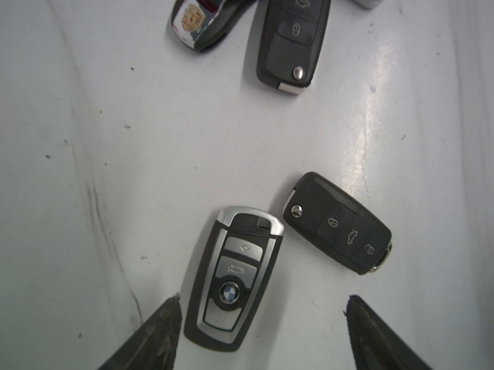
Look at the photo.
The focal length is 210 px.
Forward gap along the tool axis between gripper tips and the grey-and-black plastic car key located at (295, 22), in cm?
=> 7.2
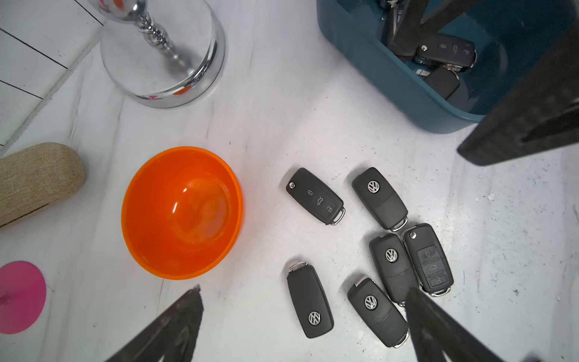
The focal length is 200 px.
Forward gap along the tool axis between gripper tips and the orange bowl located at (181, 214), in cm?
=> 11.6
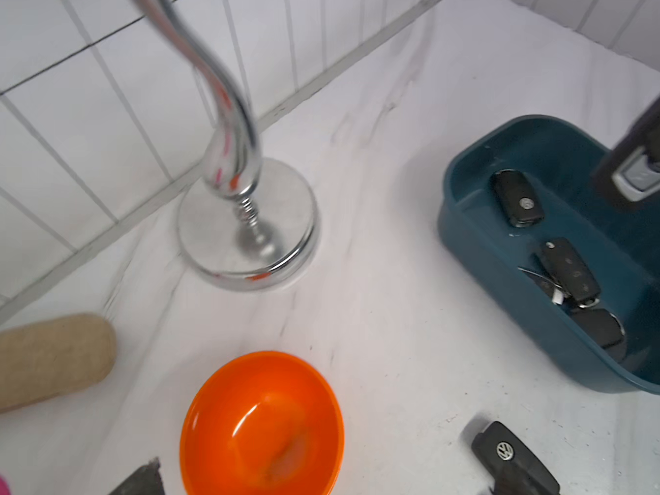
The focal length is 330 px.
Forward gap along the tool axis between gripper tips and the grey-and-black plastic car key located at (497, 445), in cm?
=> 11.3
